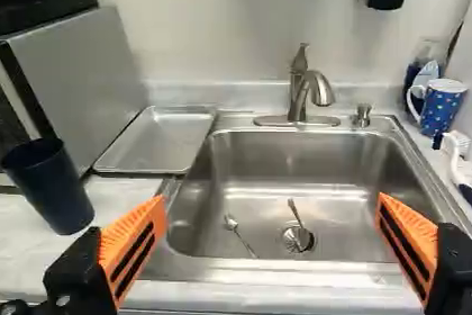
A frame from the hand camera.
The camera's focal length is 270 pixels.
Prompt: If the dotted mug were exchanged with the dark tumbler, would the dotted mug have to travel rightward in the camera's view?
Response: No

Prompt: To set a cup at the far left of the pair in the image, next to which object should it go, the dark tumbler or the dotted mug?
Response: The dark tumbler

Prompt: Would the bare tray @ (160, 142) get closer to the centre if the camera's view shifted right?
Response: No

